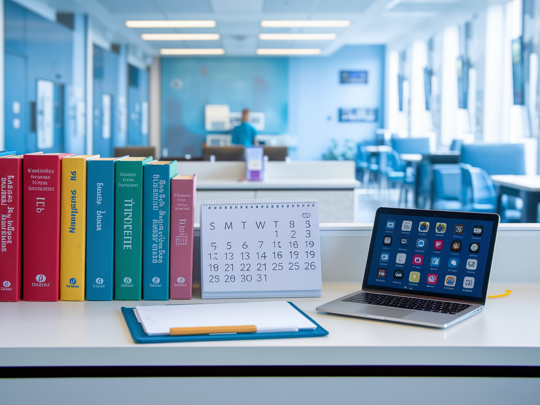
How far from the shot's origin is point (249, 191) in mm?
4313

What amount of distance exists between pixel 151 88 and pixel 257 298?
518 inches

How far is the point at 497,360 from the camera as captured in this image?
0.94 metres

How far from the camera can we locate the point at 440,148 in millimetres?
10937

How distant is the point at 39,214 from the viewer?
1.20m

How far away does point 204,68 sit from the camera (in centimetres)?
1359

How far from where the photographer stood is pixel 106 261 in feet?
4.01

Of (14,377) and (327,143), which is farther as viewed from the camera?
(327,143)

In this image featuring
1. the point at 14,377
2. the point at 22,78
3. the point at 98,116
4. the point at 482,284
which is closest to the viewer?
the point at 14,377

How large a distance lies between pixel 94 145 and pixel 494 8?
22.9 ft

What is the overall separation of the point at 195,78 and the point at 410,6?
5.94 m

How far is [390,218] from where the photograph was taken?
1.33 metres

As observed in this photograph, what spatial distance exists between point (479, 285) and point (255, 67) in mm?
12967

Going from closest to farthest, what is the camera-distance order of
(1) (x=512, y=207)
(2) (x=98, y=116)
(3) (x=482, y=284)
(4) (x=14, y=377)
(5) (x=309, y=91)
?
(4) (x=14, y=377) < (3) (x=482, y=284) < (1) (x=512, y=207) < (2) (x=98, y=116) < (5) (x=309, y=91)

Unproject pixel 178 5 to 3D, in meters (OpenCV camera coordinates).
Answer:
(-1.26, -2.70, 7.29)

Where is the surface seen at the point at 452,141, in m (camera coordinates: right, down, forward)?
(3.19, -1.07, 9.51)

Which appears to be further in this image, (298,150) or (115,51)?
(298,150)

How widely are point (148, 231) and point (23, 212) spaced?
0.29 meters

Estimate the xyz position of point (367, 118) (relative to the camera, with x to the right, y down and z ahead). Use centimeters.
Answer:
(257, -221, 1424)

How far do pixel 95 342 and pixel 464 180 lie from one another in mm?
4335

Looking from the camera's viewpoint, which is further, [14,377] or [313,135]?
[313,135]

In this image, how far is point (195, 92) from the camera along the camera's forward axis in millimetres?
13661

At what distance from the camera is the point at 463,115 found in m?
10.0
